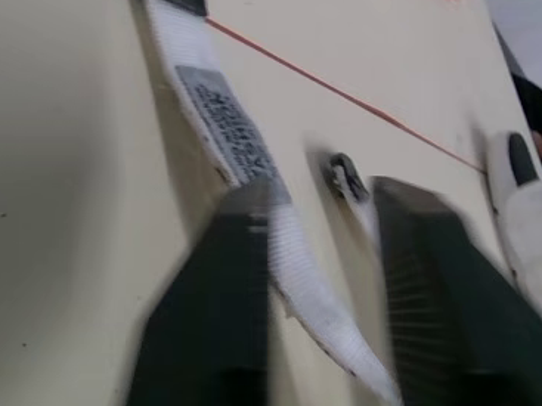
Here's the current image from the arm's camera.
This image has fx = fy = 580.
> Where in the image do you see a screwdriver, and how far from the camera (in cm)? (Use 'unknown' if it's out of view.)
unknown
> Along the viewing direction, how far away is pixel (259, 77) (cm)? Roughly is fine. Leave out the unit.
18
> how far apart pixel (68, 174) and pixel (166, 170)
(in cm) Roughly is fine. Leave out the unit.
3
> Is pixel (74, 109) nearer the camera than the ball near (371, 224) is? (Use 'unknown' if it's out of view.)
unknown
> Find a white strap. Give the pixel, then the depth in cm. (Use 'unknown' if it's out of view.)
(237, 130), 14cm
